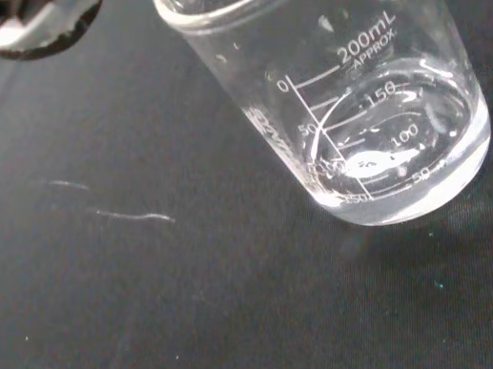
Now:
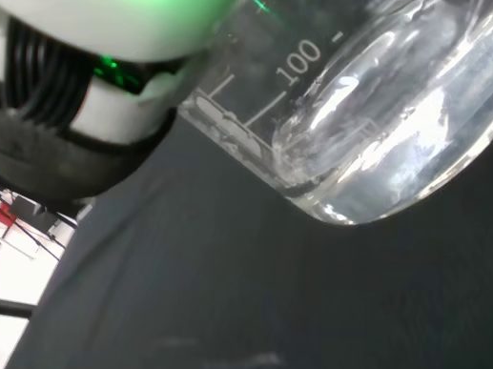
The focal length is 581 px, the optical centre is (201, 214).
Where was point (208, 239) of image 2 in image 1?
[108, 95]
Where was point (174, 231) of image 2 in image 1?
[69, 74]
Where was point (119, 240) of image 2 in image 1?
[1, 66]
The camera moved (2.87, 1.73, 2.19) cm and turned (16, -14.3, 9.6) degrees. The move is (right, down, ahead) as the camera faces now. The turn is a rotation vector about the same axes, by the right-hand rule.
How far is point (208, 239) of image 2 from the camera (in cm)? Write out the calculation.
In image 1: (108, 95)
Lens distortion: small
With the camera's turn undone = (108, 95) rotated by (-16, 14.3, -9.6) degrees = (250, 264)
Disparity in x = 250 - 208 = 42 px
Pixels from centre = 250 - 201 = 49 px
Depth = (focal length * move right - pixels from centre * move ahead) / disparity = (581 * 2.87 - 49 * 2.19) / 42 = (1667.47 - 107.31) / 42 = 1560.16 / 42 = 37.1 cm
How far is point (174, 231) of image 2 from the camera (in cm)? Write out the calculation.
In image 1: (69, 74)
Lens distortion: small
With the camera's turn undone = (69, 74) rotated by (-16, 14.3, -9.6) degrees = (211, 251)
Disparity in x = 211 - 174 = 37 px
Pixels from centre = 211 - 201 = 10 px
Depth = (focal length * move right - pixels from centre * move ahead) / disparity = (581 * 2.87 - 10 * 2.19) / 37 = (1667.47 - 21.9) / 37 = 1645.57 / 37 = 44.5 cm
